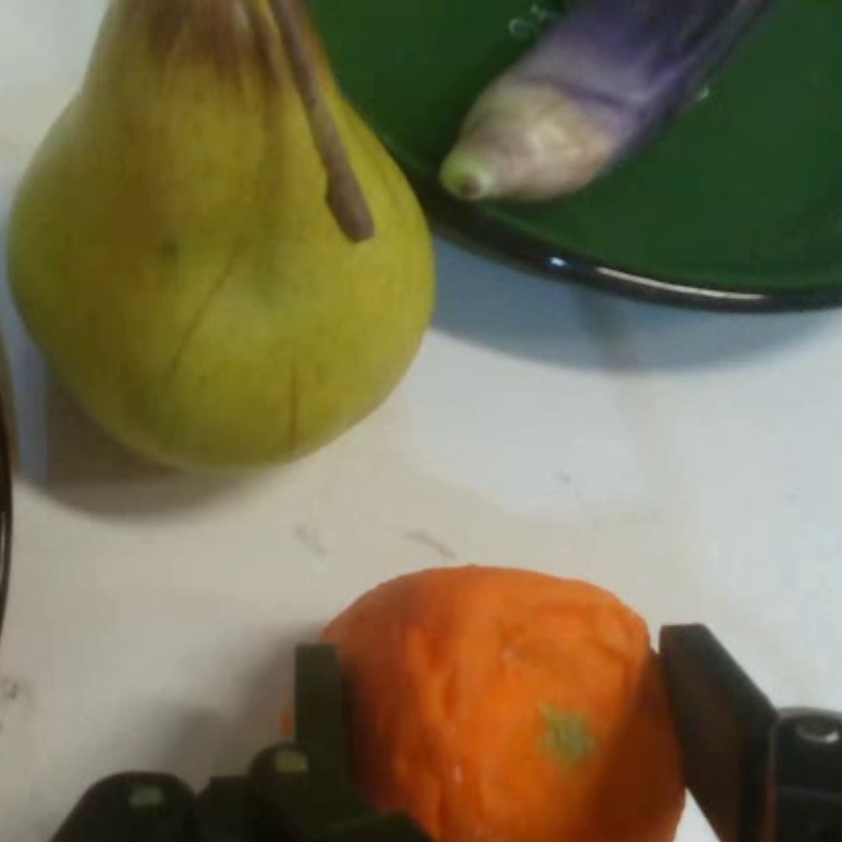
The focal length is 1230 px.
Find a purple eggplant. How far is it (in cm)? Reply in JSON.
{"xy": [583, 99], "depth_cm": 25.3}
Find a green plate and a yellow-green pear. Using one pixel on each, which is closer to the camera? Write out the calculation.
Green plate: pixel (767, 184), depth ≈ 29.7 cm
Yellow-green pear: pixel (219, 246), depth ≈ 18.4 cm
Depths: 18.4 < 29.7
Closer: yellow-green pear
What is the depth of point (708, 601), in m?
0.256
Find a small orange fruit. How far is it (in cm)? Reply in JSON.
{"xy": [516, 724], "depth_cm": 16.1}
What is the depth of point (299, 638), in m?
0.235
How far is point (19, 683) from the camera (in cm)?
22.0
